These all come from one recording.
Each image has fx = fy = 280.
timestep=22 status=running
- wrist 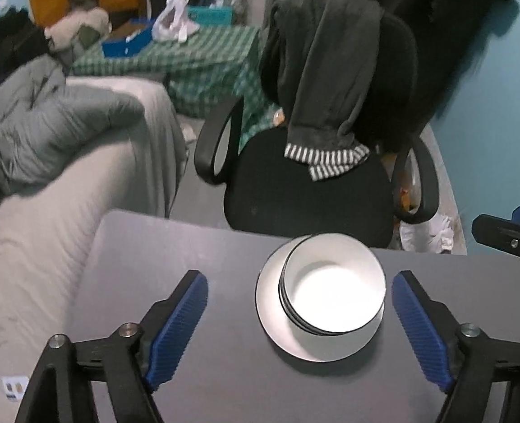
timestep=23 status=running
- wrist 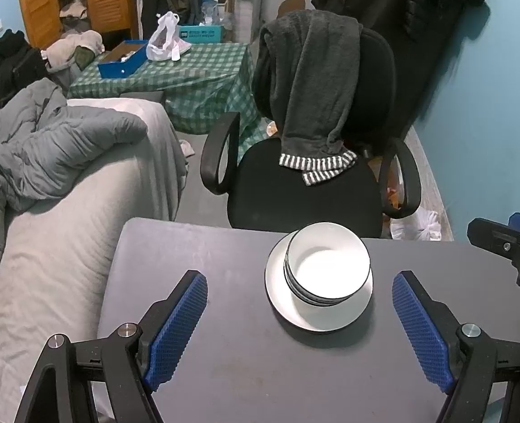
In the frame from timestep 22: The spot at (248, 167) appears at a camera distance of 30.3 inches.
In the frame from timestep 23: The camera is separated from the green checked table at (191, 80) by 53.2 inches.
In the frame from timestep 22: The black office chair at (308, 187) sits 29.5 inches from the camera.
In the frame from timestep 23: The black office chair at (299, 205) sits 31.8 inches from the camera.
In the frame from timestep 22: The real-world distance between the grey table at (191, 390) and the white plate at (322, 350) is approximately 7.3 inches.
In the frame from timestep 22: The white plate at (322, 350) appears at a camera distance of 11.9 inches.
